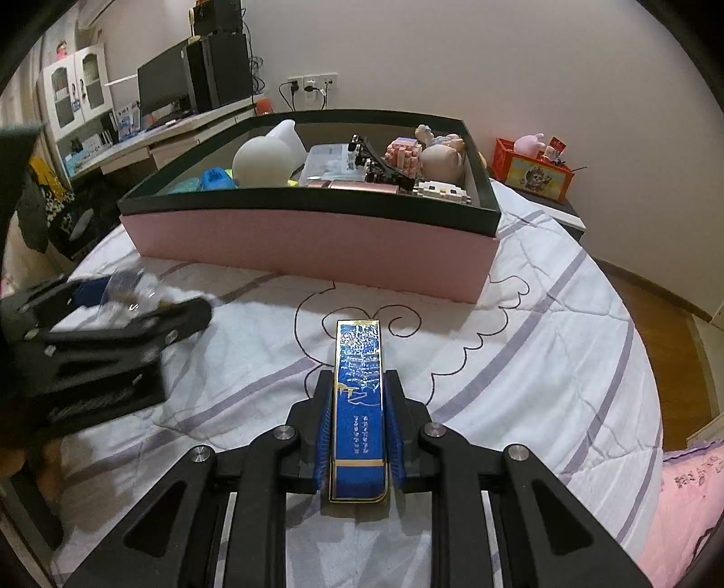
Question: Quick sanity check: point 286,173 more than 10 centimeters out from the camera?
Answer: Yes

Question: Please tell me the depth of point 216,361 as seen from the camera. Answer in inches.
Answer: Its depth is about 5.0 inches.

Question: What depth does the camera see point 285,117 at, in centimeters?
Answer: That's 28.3 centimeters.

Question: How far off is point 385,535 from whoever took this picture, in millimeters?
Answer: It's 77 millimeters away.

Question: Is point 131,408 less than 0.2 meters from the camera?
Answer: Yes

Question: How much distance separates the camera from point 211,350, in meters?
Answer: It's roughly 0.132 meters from the lens.

